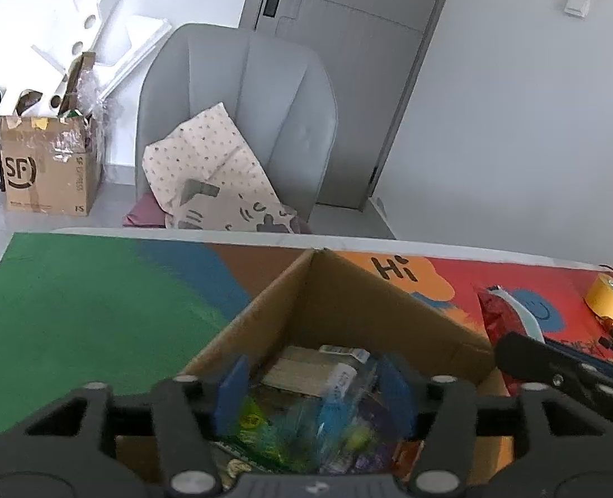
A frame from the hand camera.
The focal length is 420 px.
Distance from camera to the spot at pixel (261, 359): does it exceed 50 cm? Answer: nope
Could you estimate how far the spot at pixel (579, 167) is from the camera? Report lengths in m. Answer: 1.022 m
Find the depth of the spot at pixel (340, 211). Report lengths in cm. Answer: 221.5 cm
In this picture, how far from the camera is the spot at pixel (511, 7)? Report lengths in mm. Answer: 1264 mm
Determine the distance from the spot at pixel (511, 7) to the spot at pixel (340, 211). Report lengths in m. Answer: 1.345 m
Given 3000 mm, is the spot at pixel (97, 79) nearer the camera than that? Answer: yep
